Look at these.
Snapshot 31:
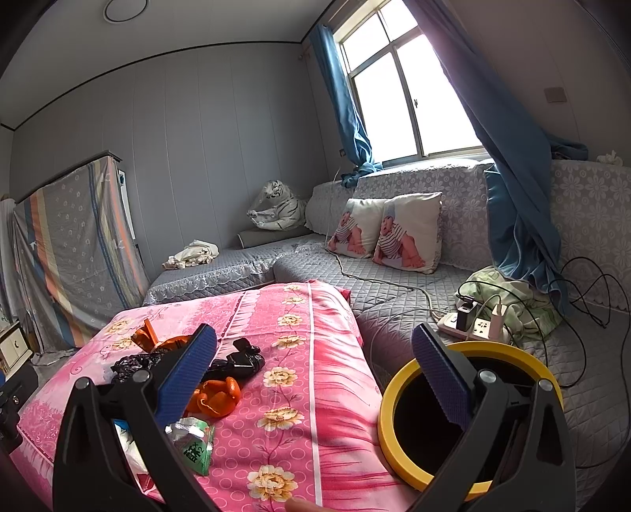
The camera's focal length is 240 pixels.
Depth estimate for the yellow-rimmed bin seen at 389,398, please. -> about 27.8 cm
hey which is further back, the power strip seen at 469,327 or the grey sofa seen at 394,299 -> the grey sofa
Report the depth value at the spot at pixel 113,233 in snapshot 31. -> about 152.4 cm
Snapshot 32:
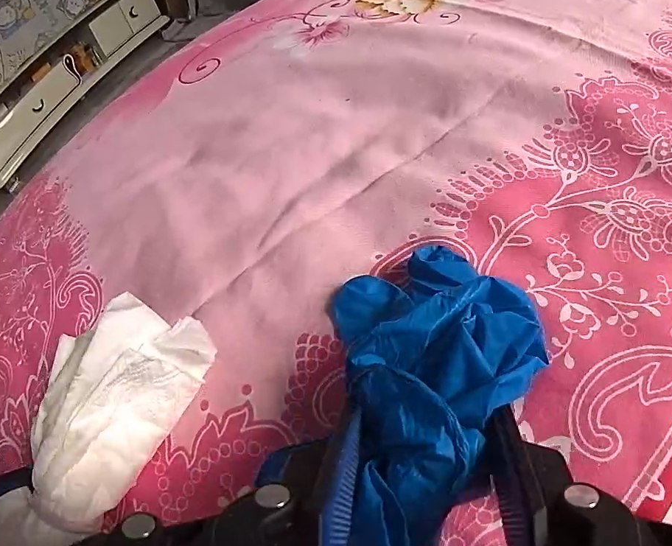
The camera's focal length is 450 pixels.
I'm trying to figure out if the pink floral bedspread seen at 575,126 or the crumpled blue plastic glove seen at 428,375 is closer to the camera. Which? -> the crumpled blue plastic glove
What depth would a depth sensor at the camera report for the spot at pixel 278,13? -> about 36.6 cm
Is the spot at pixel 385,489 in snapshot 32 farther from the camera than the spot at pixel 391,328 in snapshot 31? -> no
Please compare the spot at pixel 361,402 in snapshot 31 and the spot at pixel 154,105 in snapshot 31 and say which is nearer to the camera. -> the spot at pixel 361,402 in snapshot 31
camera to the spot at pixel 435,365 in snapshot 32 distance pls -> about 11.2 cm
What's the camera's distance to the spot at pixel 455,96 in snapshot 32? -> about 21.5 cm
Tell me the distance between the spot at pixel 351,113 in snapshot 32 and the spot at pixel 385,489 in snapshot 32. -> about 19.2 cm
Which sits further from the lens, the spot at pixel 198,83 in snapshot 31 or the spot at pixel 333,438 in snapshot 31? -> the spot at pixel 198,83 in snapshot 31
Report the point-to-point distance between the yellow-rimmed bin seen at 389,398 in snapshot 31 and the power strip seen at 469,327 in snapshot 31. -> about 33.7 cm
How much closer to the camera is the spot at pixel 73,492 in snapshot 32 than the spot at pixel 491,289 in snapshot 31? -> 40.8 cm
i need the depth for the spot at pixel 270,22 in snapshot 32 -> about 35.6 cm
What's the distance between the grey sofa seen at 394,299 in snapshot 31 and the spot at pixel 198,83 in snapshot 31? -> about 290.1 cm
